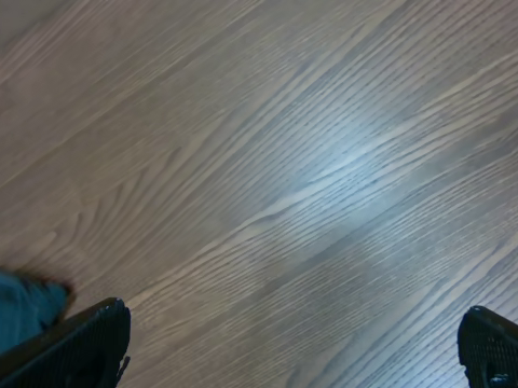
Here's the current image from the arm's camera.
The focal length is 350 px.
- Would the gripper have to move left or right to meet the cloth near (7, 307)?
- left
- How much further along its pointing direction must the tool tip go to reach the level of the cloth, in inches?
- roughly 8.4 in
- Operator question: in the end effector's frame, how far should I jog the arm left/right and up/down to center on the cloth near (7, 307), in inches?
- 12.5 in left, 8.1 in down
